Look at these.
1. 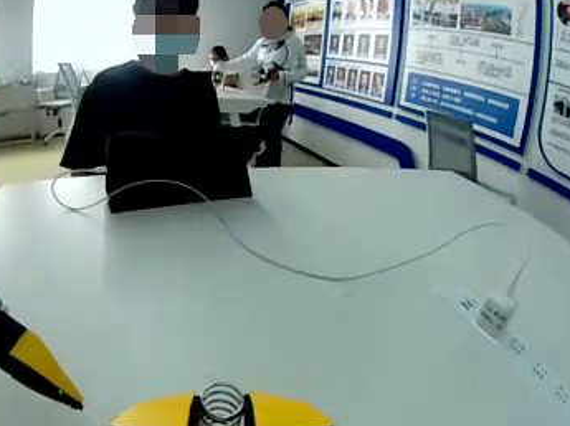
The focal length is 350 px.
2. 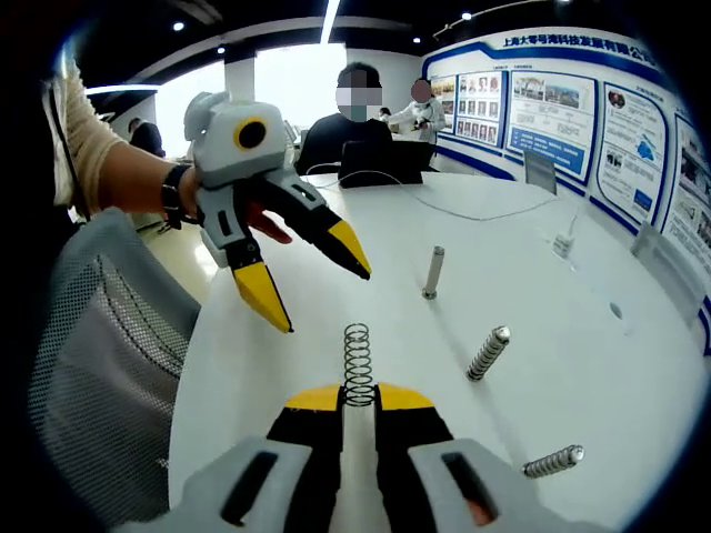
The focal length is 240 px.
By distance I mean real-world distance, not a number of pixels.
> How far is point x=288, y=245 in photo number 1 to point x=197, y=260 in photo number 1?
11.8 cm
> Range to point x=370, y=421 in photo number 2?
14.3 cm
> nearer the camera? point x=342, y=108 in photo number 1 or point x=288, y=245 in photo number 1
point x=288, y=245 in photo number 1
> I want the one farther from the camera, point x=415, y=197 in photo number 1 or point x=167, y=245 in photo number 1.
point x=415, y=197 in photo number 1
